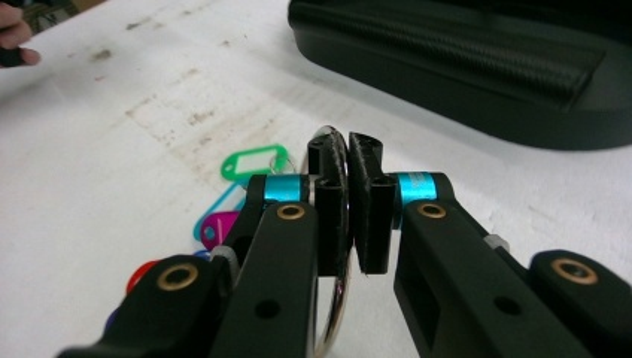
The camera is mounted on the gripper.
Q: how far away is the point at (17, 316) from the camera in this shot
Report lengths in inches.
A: Approximately 6.8in
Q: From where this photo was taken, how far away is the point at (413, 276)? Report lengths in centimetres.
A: Approximately 7.6cm
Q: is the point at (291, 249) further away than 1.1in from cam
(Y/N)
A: Y
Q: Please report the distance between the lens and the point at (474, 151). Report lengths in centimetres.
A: Approximately 18.8cm
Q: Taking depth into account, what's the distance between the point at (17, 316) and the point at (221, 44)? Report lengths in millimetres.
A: Approximately 272mm
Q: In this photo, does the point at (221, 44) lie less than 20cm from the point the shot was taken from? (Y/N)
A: N
